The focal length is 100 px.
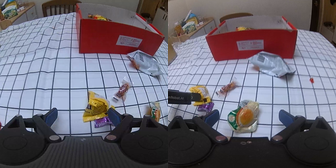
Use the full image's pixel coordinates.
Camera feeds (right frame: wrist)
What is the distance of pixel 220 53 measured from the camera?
1.008 feet

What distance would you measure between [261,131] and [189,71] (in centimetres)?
33.6

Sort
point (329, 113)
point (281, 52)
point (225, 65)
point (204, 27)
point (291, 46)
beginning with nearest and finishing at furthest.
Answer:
point (329, 113) → point (291, 46) → point (281, 52) → point (225, 65) → point (204, 27)

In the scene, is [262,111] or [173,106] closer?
[262,111]

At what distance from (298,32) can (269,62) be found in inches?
15.06

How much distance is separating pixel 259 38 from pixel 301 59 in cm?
16.6

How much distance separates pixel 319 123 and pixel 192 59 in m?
0.49

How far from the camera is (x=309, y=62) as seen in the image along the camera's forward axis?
0.28 meters

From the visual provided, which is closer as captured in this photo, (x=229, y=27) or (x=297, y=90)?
(x=297, y=90)

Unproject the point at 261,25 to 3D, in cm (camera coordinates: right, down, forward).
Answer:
(4.8, -27.9, 39.6)

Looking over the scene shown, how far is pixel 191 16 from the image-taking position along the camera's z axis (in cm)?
80.2

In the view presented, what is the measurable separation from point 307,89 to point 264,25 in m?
0.35

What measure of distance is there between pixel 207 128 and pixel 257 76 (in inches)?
8.44

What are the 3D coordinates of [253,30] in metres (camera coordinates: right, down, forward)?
(0.004, -0.144, 0.232)

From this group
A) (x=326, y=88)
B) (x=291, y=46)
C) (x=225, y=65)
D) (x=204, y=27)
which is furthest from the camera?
(x=204, y=27)

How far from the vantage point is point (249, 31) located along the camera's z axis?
0.768ft

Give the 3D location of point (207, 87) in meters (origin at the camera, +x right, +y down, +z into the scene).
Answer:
(-0.129, 0.010, 0.259)

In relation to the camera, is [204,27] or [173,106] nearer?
[173,106]

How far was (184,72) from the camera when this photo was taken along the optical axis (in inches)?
12.75

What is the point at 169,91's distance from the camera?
0.11 m

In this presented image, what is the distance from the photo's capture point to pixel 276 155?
0.04m

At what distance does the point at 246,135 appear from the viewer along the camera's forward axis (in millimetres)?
169

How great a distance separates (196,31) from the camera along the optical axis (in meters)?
0.70
